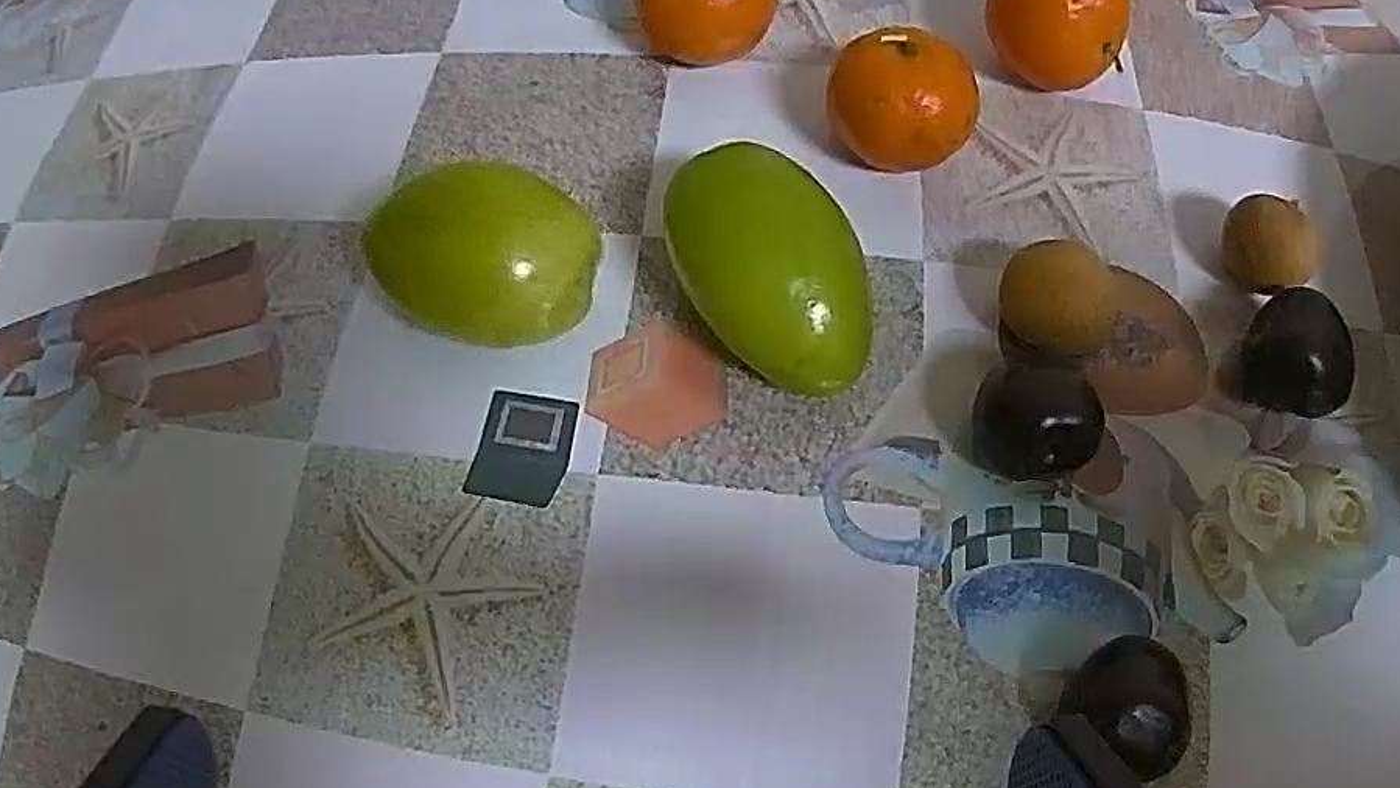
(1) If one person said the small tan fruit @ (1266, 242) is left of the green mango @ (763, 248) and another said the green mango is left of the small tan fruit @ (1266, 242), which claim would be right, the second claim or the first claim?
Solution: The second claim.
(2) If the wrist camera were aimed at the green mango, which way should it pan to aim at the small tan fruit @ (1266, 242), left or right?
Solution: Right.
